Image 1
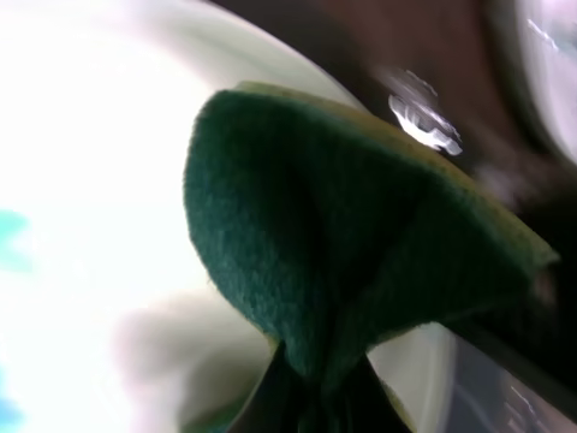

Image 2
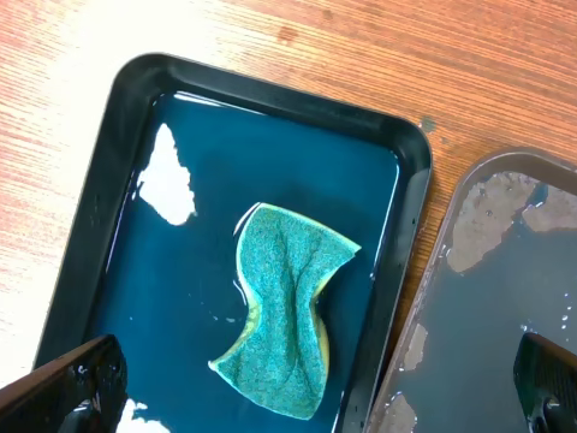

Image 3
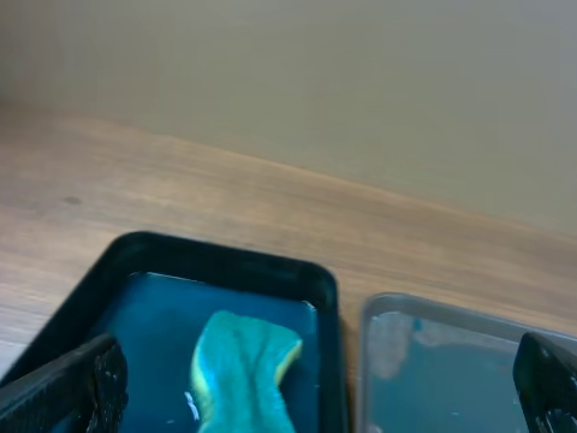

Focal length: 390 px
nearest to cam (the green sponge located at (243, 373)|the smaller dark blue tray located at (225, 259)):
The green sponge.
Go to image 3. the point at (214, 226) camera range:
44 cm.
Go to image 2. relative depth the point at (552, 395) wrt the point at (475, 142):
-18 cm.
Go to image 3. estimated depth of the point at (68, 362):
8 cm.
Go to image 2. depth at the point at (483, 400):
25 cm.
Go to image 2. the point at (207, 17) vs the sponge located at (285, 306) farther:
The point at (207, 17).
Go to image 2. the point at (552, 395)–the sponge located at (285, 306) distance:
16 cm.
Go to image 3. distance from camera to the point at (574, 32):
46 cm.
